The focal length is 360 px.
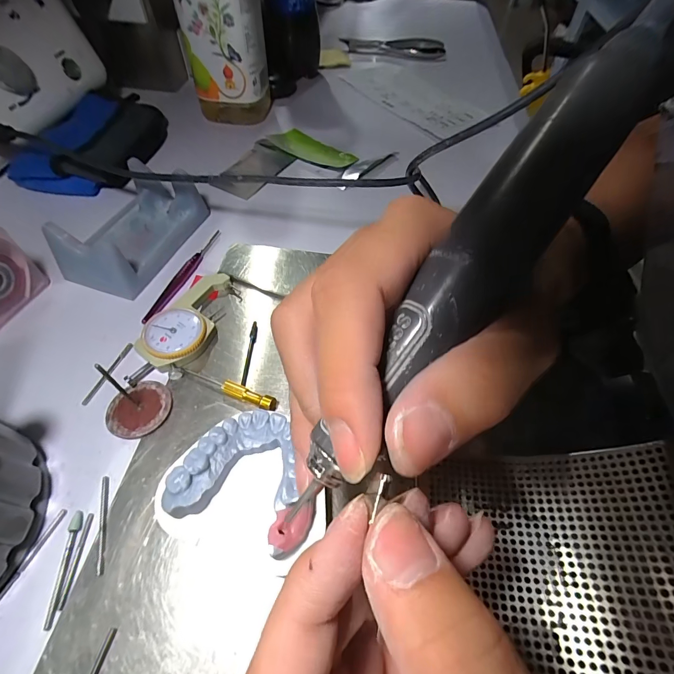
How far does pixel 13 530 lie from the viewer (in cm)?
15.6

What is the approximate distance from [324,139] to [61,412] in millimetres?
377

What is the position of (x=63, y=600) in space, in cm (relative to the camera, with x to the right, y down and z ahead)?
(-11.8, 11.4, 15.5)

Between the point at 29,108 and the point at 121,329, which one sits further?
the point at 29,108

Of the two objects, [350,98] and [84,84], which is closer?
[84,84]

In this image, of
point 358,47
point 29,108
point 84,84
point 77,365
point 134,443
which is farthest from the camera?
point 358,47

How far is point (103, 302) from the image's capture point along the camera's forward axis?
253 mm

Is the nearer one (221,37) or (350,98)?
(221,37)

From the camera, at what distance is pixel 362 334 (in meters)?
0.092

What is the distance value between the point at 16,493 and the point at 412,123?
0.488 m

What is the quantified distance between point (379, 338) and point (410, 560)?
51 mm

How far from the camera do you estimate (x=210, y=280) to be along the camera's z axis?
0.837 ft

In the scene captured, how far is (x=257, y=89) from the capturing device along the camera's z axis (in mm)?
384

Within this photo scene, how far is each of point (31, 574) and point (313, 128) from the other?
1.469ft

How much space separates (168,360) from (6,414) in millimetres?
90

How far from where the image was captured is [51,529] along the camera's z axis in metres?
0.171

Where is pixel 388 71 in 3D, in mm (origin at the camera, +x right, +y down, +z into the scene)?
(77, -397, 539)

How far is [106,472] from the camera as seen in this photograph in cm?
18.8

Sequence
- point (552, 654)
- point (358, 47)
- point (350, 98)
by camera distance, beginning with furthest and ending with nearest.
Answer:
point (358, 47)
point (350, 98)
point (552, 654)

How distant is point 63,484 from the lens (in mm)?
184

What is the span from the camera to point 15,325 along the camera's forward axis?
0.777 ft

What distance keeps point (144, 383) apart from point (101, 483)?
0.057 m

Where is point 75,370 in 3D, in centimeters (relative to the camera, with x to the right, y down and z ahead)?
(-16.1, 2.1, 22.1)
